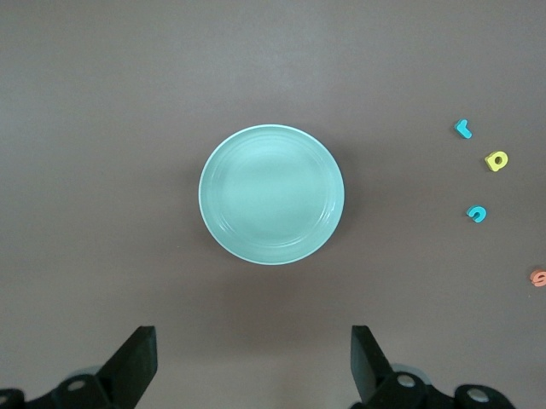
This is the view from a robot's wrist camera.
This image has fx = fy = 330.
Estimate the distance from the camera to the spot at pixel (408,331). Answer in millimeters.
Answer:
540
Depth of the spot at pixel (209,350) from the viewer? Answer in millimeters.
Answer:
548
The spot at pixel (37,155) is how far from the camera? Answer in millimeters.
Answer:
452
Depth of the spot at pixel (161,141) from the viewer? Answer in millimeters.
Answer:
448
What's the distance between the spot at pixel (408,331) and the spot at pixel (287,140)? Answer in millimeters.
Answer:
369
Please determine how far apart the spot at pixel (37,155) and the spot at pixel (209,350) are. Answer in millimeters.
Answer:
391
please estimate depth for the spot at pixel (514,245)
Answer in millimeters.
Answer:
498
